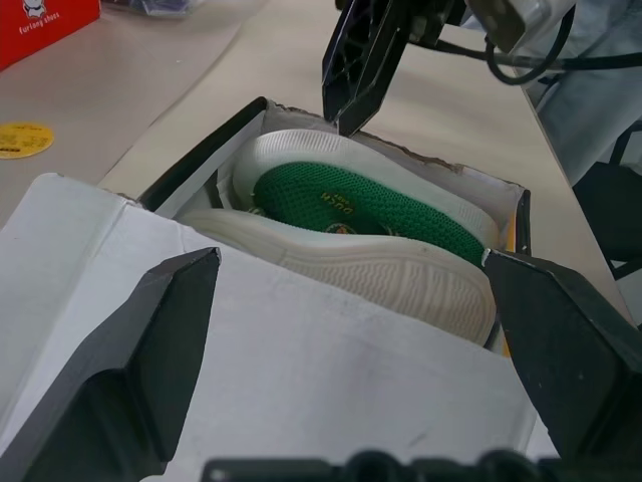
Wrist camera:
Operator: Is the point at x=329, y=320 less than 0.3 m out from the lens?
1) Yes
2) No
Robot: 1
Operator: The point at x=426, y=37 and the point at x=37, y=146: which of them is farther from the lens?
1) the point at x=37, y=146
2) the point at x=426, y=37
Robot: 1
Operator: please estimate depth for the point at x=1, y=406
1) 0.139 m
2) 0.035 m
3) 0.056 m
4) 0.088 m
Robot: 1
